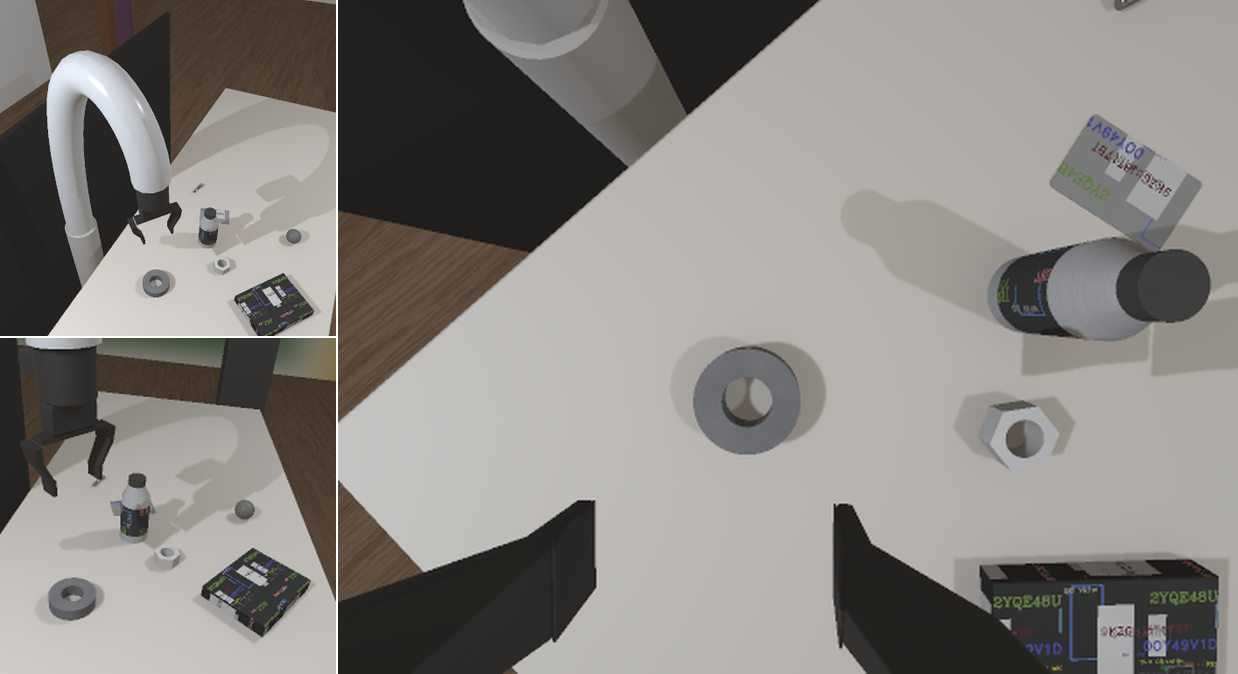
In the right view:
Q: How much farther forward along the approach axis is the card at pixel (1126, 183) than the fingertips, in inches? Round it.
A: 8 inches
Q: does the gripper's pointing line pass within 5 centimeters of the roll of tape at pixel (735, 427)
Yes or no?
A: yes
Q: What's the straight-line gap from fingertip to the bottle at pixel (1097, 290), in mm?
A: 200 millimeters
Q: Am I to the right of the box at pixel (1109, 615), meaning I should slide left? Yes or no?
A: no
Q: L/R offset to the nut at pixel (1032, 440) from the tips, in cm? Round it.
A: right: 17 centimeters
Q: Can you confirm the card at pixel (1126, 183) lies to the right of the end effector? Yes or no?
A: yes
